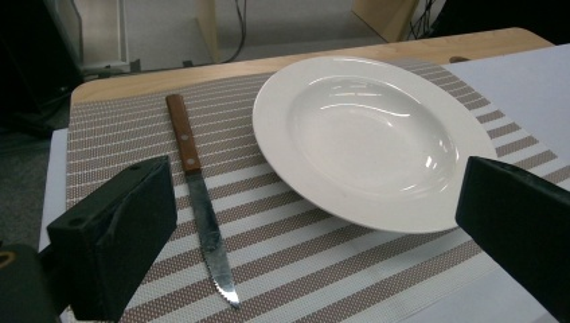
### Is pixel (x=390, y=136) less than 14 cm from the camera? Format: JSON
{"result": false}

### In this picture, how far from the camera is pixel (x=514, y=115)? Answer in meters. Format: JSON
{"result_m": 0.35}

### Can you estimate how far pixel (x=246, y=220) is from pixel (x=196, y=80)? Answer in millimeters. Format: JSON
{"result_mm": 213}

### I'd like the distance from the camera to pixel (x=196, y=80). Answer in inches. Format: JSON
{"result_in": 14}

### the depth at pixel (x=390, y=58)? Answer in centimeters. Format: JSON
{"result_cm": 45}

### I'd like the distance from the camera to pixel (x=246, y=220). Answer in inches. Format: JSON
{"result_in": 9}

